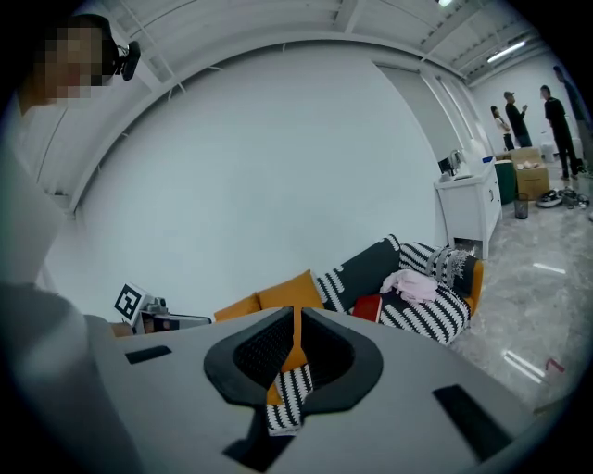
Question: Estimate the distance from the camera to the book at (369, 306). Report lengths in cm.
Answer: About 76.3 centimeters

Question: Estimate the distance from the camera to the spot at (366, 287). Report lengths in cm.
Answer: About 91.3 centimeters

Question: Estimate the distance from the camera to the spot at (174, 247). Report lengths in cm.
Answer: About 84.0 centimeters

